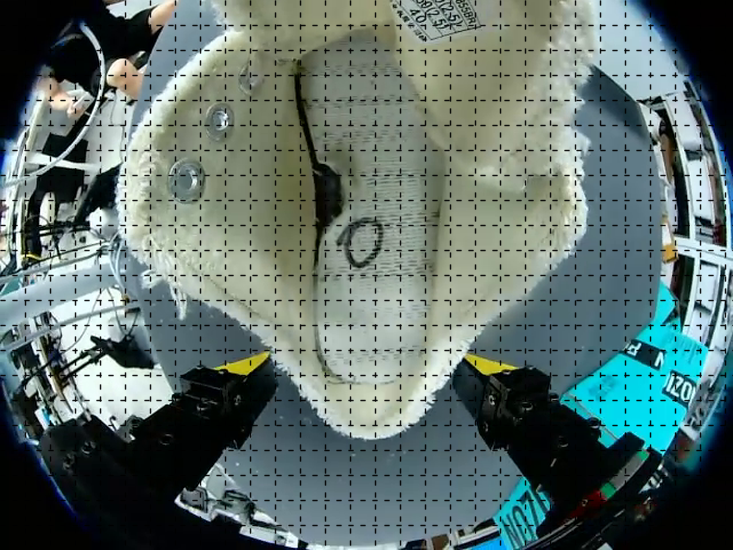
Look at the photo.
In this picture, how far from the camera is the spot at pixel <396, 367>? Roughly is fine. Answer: 5 inches
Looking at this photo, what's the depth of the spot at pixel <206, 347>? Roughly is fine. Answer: 6 inches
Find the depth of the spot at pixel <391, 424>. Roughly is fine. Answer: 4 inches
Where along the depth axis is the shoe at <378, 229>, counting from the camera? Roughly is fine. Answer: 5 inches
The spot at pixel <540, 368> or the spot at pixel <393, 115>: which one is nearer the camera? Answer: the spot at pixel <393, 115>
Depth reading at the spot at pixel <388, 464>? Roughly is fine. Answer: 7 inches
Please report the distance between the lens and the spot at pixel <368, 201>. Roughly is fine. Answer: 5 inches
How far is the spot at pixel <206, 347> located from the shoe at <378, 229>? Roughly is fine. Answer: 6 inches
